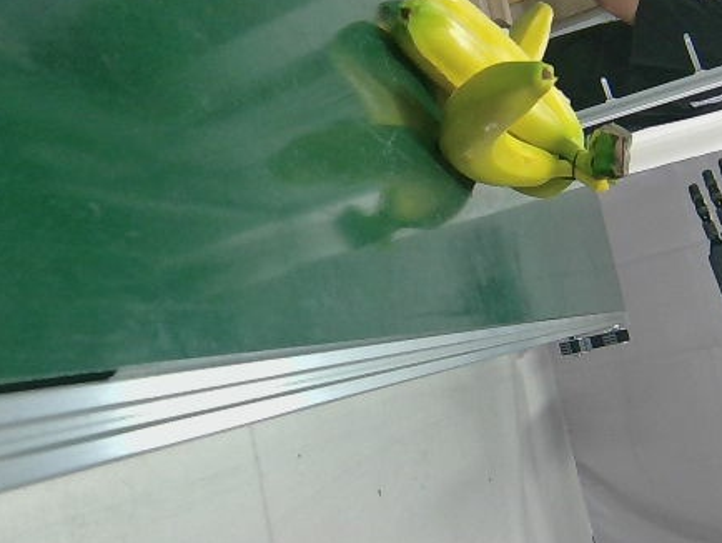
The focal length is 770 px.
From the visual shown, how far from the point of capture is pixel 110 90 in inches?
7.89

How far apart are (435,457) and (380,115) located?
1.971 feet

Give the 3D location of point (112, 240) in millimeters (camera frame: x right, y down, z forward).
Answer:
(-62, -8, 188)

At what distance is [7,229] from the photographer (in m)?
0.158

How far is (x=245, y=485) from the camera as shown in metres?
0.571

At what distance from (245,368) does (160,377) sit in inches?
1.63

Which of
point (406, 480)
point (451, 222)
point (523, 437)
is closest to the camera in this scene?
point (451, 222)

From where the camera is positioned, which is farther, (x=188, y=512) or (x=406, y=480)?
(x=406, y=480)

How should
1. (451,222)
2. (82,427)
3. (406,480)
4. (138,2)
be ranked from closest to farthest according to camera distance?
(82,427), (138,2), (451,222), (406,480)

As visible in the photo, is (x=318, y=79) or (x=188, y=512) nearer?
(x=318, y=79)

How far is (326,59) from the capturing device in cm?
35.7

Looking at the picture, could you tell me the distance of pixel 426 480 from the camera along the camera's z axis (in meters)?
0.881

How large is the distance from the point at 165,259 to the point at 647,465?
1537 mm

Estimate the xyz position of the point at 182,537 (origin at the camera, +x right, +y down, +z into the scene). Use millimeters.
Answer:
(-116, 173, 493)

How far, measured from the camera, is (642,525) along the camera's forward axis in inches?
61.57

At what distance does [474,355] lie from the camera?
1.561ft

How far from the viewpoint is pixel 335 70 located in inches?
14.37

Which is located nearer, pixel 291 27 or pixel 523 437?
pixel 291 27

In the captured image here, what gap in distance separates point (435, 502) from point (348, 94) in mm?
632

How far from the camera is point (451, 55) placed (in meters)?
0.491

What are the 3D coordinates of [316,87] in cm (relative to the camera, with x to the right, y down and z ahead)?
(-2.0, -8.1, 33.7)

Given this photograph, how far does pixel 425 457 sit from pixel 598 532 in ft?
2.873

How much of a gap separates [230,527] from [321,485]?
14.4 cm
